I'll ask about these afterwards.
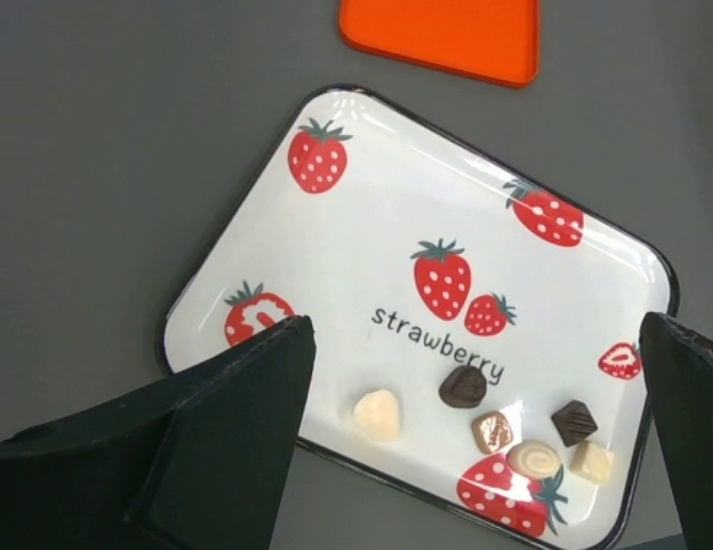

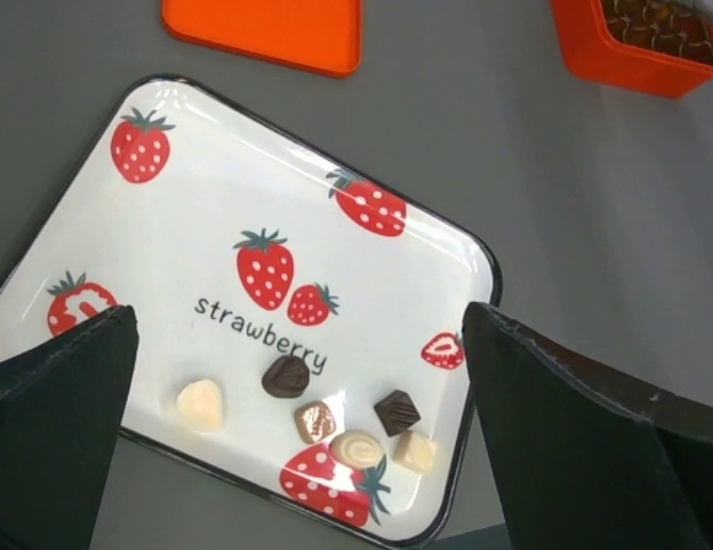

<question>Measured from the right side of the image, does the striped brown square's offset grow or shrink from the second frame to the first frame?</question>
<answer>Shrink.</answer>
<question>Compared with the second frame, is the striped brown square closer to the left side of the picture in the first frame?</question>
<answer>No.</answer>
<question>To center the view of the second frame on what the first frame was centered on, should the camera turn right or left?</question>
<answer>Left.</answer>
